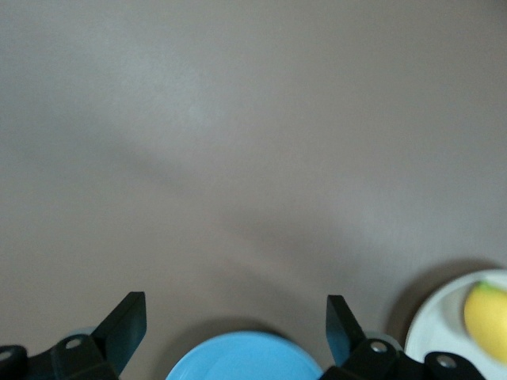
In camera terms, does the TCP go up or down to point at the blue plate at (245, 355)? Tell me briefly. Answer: Looks like down.
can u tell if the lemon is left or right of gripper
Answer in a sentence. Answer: I'd say right.
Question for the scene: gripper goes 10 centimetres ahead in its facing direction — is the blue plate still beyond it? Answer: yes
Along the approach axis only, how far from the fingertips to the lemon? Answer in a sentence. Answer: The lemon is 15.0 centimetres ahead.
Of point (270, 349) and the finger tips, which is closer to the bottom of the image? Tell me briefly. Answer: Point (270, 349) is nearer the bottom of the image than the finger tips.
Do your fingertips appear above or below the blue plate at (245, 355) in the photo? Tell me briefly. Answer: The fingertips appear above the blue plate at (245, 355) in the photo.
